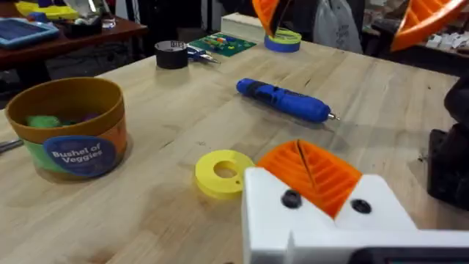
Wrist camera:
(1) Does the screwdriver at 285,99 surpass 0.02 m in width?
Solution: Yes.
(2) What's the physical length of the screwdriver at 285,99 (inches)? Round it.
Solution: 9 in.
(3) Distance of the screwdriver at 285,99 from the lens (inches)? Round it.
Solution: 21 in.
